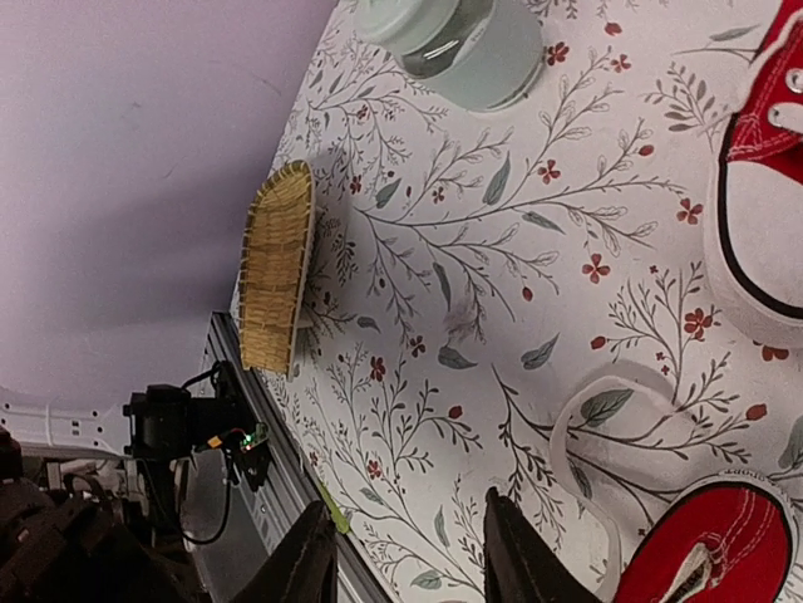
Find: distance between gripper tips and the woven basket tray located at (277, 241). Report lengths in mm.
The fingertips are 410 millimetres from the woven basket tray located at (277, 241).

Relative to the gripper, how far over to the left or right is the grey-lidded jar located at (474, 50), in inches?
Should be 1.5 inches right.

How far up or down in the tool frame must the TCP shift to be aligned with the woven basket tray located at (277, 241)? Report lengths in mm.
For the arm to point straight at the woven basket tray located at (277, 241), its up/down shift in gripper coordinates is 52 millimetres down.

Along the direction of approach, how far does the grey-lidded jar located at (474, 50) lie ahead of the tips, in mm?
Around 172 millimetres to go.

